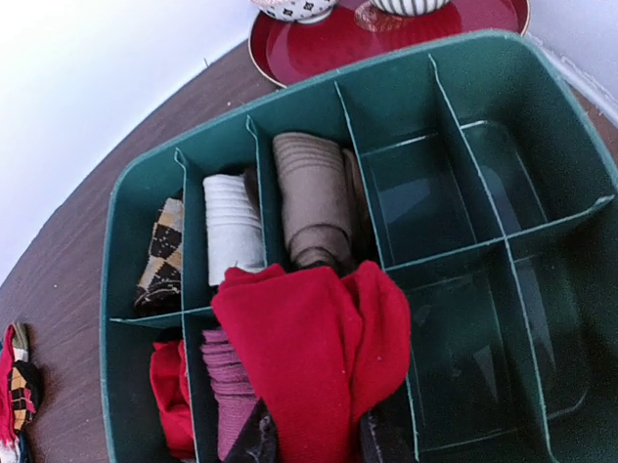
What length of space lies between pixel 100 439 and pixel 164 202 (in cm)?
26.8

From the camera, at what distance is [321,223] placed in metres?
0.18

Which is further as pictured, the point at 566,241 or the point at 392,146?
the point at 392,146

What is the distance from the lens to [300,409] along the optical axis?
0.07 m

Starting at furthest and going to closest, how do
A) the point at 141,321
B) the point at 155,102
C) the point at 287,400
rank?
the point at 155,102 → the point at 141,321 → the point at 287,400

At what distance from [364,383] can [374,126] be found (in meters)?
0.19

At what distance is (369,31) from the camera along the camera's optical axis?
300 mm

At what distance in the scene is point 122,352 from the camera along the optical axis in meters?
0.19

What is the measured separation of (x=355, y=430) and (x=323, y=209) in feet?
0.42

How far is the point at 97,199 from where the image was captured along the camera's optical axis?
0.38 m

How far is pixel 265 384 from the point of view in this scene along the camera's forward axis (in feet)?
0.25

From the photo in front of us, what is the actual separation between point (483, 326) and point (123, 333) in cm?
23.5

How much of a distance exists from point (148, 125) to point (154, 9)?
0.498 feet

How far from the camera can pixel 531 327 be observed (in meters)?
0.17

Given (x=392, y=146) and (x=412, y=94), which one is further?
(x=392, y=146)

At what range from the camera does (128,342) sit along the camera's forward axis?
19.8cm

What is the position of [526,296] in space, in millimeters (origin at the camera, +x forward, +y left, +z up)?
(174, -135, -41)

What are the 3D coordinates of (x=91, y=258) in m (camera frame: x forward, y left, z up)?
(0.346, 0.265, -0.033)

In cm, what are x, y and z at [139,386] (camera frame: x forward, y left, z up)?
(19.2, 11.7, -10.7)

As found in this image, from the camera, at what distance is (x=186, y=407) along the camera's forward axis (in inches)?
6.84

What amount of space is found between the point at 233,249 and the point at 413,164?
14.1 cm

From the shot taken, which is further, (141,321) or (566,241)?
(141,321)

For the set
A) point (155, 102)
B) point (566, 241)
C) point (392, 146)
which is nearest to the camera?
point (566, 241)
